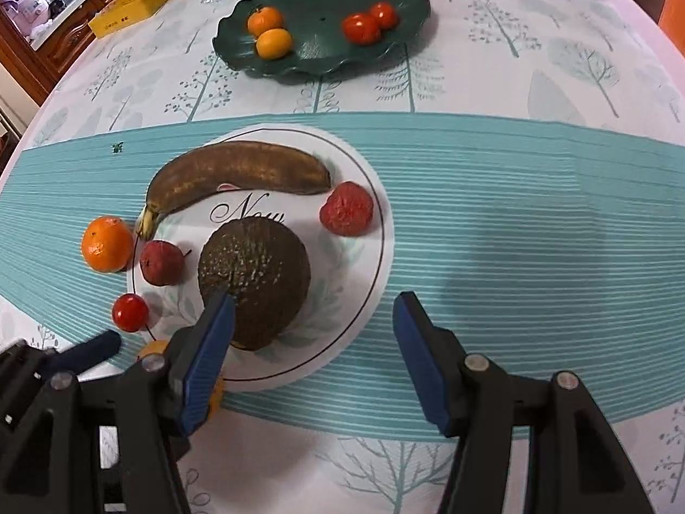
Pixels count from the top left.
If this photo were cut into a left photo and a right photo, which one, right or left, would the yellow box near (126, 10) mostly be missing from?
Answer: right
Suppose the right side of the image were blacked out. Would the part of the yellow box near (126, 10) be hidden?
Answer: no
